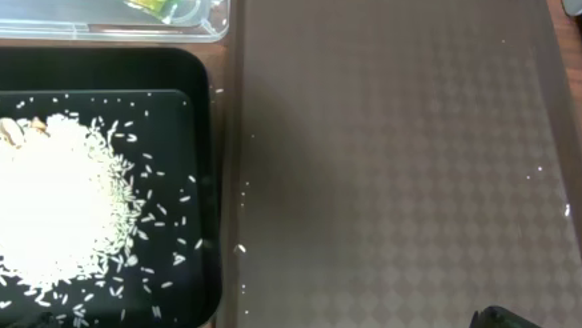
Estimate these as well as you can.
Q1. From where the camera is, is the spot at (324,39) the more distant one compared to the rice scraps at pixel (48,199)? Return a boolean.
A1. true

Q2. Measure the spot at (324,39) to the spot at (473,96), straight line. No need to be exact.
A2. approx. 14 centimeters

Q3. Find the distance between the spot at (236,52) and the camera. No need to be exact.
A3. approx. 35 centimeters

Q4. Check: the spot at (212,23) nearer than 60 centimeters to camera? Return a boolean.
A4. true

